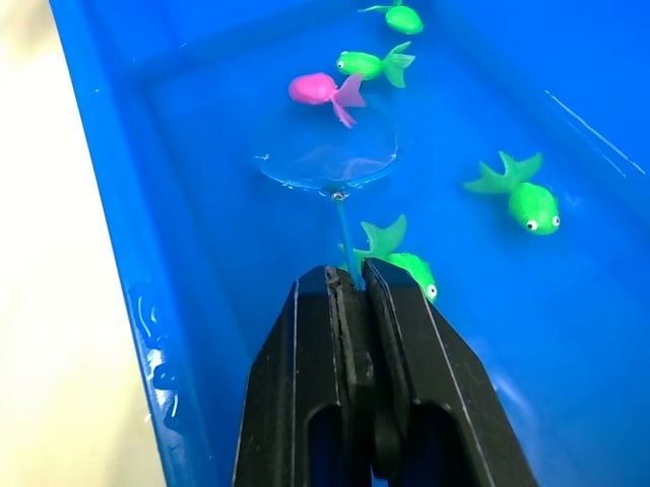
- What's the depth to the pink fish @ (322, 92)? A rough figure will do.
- 18 centimetres
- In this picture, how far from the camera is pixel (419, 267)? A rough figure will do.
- 14 centimetres
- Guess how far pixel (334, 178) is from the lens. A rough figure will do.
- 16 centimetres
